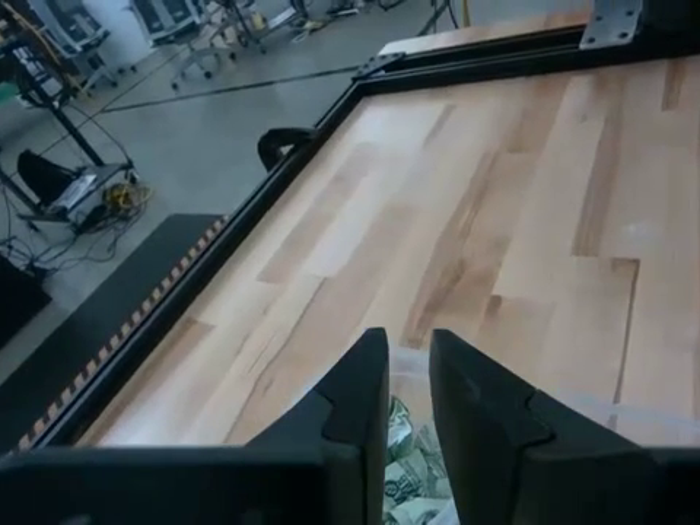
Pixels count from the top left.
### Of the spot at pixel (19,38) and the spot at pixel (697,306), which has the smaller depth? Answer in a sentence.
The spot at pixel (697,306) is nearer the lens.

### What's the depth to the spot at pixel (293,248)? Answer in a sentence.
I'd say 498 mm.

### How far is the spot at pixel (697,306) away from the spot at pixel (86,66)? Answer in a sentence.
The distance is about 5381 mm.

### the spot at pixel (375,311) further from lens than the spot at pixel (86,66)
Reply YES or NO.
NO

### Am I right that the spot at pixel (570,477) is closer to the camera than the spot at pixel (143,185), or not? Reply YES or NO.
YES

